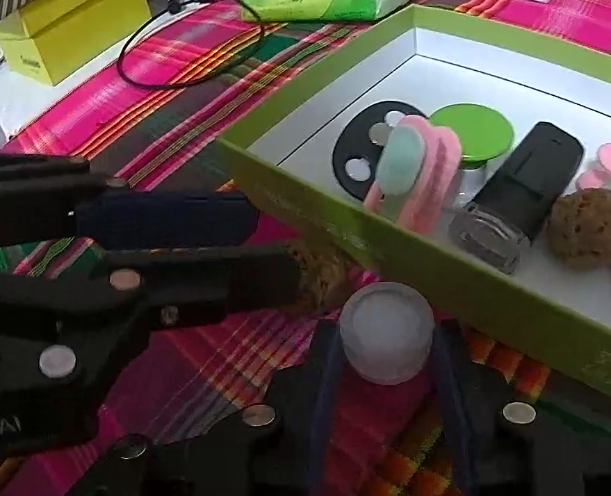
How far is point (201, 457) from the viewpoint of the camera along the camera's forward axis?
7.0 cm

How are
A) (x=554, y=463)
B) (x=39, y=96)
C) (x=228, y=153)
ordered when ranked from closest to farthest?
1. (x=554, y=463)
2. (x=228, y=153)
3. (x=39, y=96)

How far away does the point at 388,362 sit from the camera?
0.114m

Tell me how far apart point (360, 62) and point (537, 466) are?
201mm

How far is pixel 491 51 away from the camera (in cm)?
19.9

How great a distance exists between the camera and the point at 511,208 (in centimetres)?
13.0

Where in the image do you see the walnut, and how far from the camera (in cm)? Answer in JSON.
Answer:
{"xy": [319, 279], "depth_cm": 13.1}

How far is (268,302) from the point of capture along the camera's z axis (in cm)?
11.4

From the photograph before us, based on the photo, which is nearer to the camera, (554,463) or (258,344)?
(554,463)

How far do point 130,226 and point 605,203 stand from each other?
0.155 meters

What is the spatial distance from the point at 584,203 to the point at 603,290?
0.032m

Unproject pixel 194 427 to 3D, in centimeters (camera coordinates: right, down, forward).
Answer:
(-3.8, 5.9, 13.0)

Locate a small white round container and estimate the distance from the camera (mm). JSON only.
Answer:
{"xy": [385, 330], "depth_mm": 118}

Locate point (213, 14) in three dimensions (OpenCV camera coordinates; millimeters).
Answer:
(-100, -225, 371)

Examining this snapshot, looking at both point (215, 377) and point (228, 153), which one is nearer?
point (215, 377)

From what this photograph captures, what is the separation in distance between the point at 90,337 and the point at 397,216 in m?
0.096

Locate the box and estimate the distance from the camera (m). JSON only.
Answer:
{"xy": [454, 298], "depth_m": 0.122}

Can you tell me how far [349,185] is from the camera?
0.163m

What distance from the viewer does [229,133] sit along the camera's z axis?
0.547 ft

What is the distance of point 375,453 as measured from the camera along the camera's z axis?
113mm
